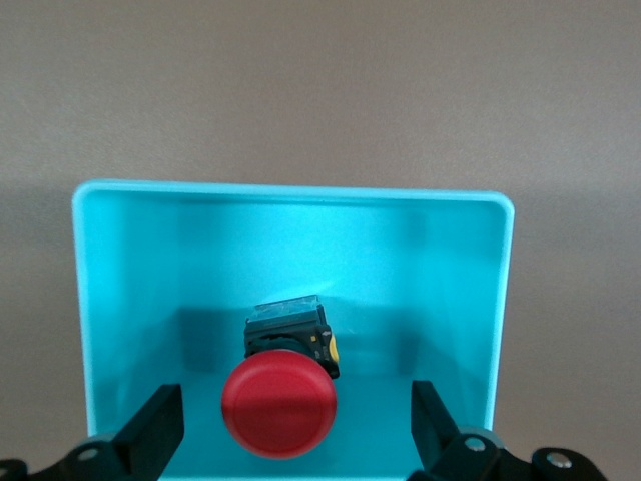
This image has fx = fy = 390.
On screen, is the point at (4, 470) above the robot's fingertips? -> no
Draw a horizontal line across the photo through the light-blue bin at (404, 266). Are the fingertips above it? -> no
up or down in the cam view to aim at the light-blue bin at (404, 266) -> up
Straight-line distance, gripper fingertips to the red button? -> 40 millimeters
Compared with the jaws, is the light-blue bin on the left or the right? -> right
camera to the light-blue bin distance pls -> 200 millimeters
